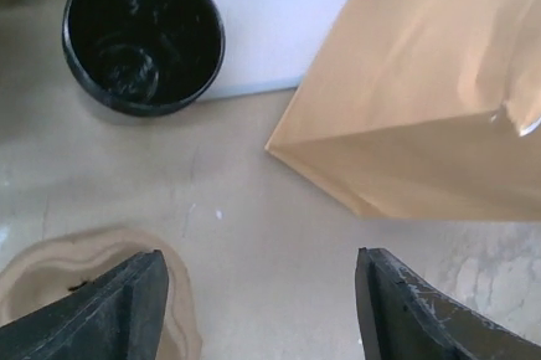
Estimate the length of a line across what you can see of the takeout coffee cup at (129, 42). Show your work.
Actual span ≈ 8.9 cm
Opposite edges: (72, 71), (211, 2)
Span in pixels = √((211 - 72)² + (71 - 2)²) = 155 px
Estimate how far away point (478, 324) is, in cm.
9.1
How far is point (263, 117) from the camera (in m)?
0.44
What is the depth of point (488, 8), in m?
0.28
